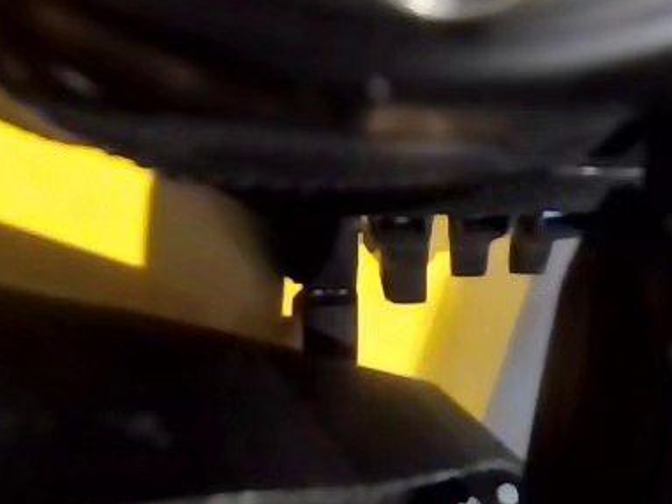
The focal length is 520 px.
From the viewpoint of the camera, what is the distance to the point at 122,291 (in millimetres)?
98

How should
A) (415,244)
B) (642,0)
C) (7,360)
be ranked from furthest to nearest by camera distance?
(415,244) → (7,360) → (642,0)

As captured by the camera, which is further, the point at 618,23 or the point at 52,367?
the point at 52,367

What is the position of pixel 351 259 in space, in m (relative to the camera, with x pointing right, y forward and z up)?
(0.004, 0.135, -0.002)

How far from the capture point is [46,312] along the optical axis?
0.078m

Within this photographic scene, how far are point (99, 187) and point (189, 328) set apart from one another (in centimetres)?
2.6

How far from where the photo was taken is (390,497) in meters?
0.103

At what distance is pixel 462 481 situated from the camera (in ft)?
0.389

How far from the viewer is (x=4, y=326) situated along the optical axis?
0.070 meters

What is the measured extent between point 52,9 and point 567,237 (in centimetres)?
8.7

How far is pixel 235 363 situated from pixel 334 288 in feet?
0.164

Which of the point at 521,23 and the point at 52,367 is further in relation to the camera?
the point at 52,367

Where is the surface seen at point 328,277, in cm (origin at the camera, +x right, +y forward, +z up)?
(-0.1, 13.5, -0.7)

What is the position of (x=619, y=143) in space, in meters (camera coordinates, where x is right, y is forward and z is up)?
(0.030, 0.052, 0.012)

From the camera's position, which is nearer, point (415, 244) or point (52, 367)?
point (52, 367)

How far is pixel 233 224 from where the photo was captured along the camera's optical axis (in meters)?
0.115

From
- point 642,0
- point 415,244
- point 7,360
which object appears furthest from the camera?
point 415,244

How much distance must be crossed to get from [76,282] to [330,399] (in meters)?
0.047

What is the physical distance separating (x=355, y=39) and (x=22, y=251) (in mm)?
59

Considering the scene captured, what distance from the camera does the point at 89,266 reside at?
92 millimetres

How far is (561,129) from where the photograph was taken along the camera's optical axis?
5.2 cm

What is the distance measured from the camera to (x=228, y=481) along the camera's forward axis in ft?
0.231
